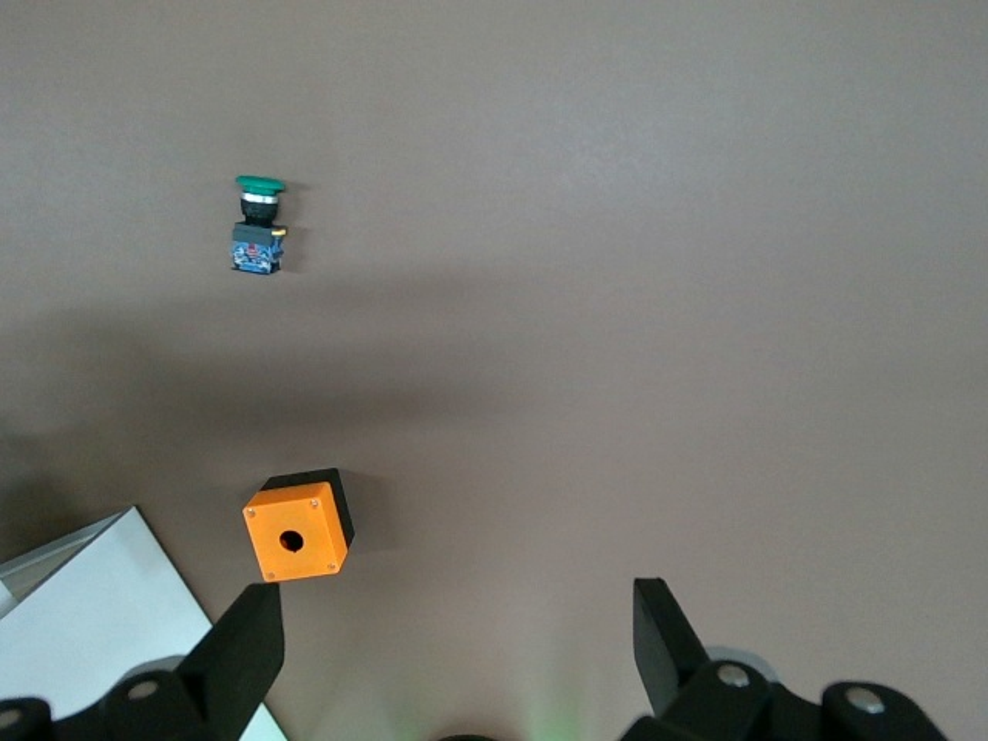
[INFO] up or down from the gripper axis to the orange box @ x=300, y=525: down
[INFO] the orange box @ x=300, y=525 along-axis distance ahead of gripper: 35.9 centimeters
